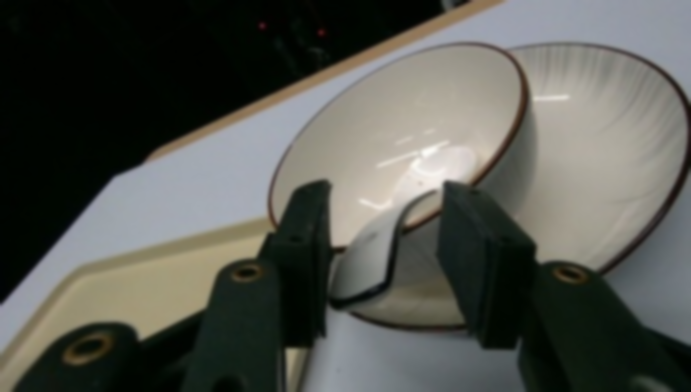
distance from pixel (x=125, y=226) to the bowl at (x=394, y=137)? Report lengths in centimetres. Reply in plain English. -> The bowl at (x=394, y=137) lies at a distance from pixel (x=125, y=226) of about 40.7 centimeters.
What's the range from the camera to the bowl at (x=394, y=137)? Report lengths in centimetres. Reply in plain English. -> In this image, the depth of the bowl at (x=394, y=137) is roughly 19.8 centimeters.
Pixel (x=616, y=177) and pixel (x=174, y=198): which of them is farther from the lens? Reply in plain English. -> Of pixel (x=616, y=177) and pixel (x=174, y=198), the camera is farther from pixel (x=174, y=198).
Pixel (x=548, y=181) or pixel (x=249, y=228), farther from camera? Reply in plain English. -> Of pixel (x=548, y=181) and pixel (x=249, y=228), the one farther from the camera is pixel (x=249, y=228).
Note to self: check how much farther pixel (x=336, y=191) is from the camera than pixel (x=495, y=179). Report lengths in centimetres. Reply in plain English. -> The additional distance from the camera to pixel (x=336, y=191), beyond pixel (x=495, y=179), is 8.3 centimeters.
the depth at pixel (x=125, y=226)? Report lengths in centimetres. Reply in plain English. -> From where the picture was taken, pixel (x=125, y=226) is about 46.9 centimeters away.
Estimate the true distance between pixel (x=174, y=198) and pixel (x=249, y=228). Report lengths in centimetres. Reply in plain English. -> The Euclidean distance from pixel (x=174, y=198) to pixel (x=249, y=228) measures 20.5 centimeters.
